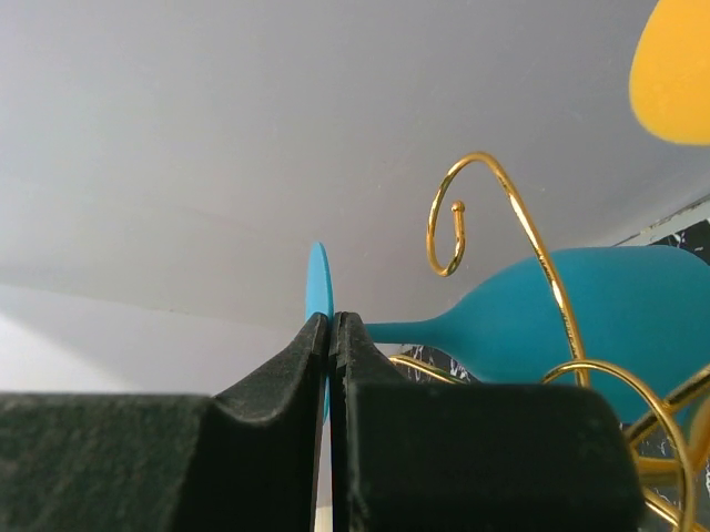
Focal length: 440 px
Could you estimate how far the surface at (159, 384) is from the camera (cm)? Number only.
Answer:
86.3
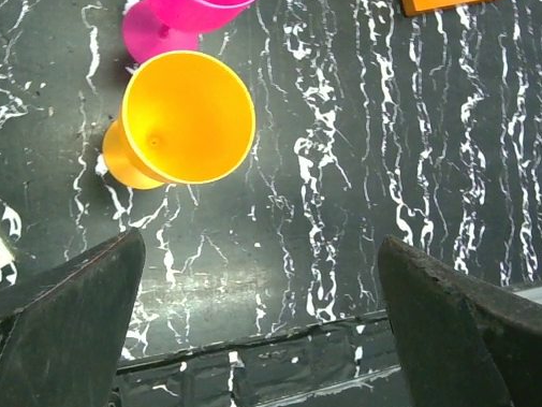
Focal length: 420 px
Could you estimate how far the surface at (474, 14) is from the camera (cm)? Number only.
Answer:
62.5
